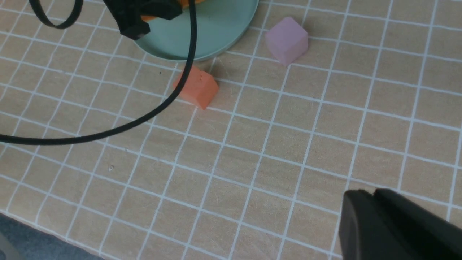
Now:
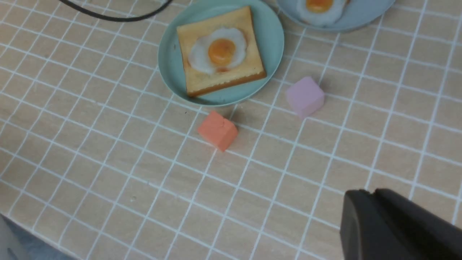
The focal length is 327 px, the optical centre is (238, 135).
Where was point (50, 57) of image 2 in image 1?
[12, 31]
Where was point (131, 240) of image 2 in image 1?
[113, 210]
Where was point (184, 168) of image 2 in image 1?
[164, 131]
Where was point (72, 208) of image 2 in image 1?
[47, 184]
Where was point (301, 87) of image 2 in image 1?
[282, 29]
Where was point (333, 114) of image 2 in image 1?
[319, 57]
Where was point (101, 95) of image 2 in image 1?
[69, 64]
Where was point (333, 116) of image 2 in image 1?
[319, 59]
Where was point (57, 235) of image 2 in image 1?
[33, 214]
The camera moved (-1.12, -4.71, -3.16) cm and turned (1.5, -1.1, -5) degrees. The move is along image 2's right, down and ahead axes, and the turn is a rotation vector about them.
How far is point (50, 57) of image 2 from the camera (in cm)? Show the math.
Match in image 1: (12, 31)
Lens distortion: small
With the camera's turn undone = (12, 31) rotated by (-1.5, 1.1, 5) degrees = (32, 23)
Parallax in y = 23 - 57 = -34 px
Pixels from centre = 23 - 135 = -112 px
Depth = (focal length × move down - pixels from centre × move ahead) / parallax = (327 × (-4.71) - (-112) × (-3.16)) / (-34) = (-1540.17 - 353.92) / (-34) = -1894.09 / (-34) = 55.7 cm
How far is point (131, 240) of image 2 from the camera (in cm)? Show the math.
Match in image 1: (113, 210)
Lens distortion: small
With the camera's turn undone = (113, 210) rotated by (-1.5, 1.1, 5) degrees = (113, 208)
Parallax in y = 208 - 240 = -32 px
Pixels from centre = 208 - 135 = 73 px
Depth = (focal length × move down - pixels from centre × move ahead) / parallax = (327 × (-4.71) - 73 × (-3.16)) / (-32) = (-1540.17 - (-230.68)) / (-32) = -1309.49 / (-32) = 40.9 cm
